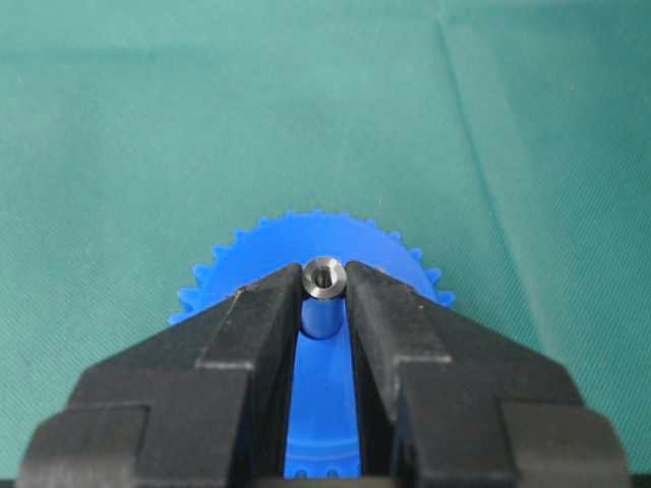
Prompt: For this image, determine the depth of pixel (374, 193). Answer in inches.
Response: 9.8 inches

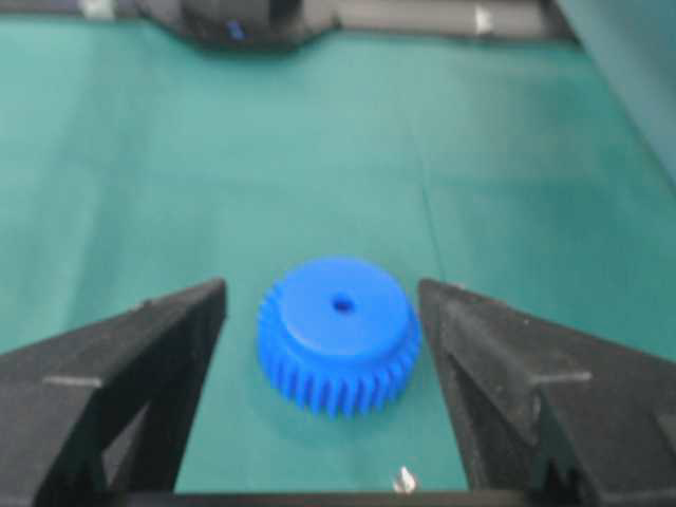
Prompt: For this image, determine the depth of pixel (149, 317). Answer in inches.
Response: 4.5 inches

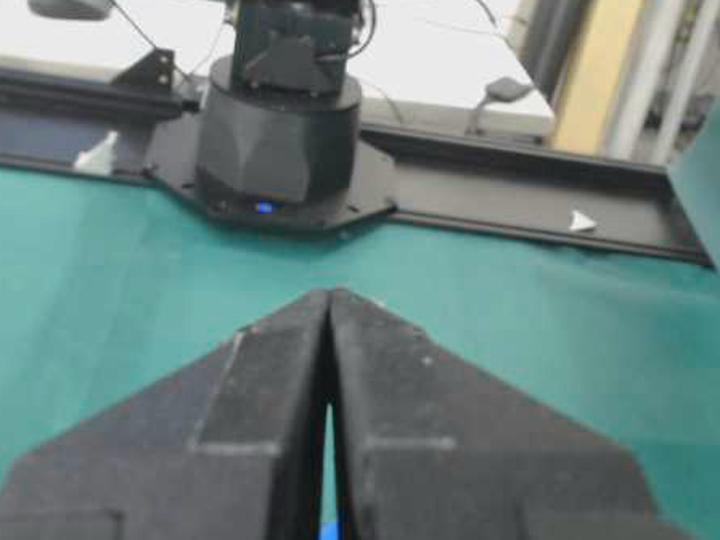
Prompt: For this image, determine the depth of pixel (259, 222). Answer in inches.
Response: 29.1 inches

